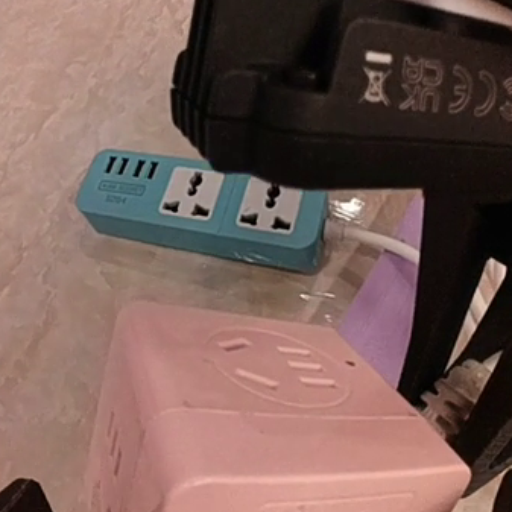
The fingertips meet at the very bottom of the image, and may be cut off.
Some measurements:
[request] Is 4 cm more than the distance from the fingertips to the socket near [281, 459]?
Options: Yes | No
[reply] Yes
